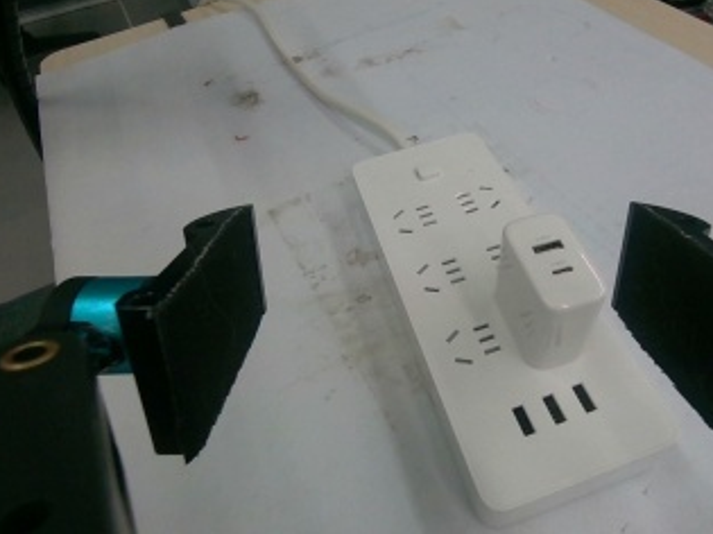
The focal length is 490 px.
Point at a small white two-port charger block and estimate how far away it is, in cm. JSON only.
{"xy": [548, 293], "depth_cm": 18.0}
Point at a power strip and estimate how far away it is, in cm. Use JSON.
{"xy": [557, 428], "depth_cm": 19.4}
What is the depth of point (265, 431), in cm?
23.4
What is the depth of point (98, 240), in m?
0.328
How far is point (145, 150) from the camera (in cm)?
38.4
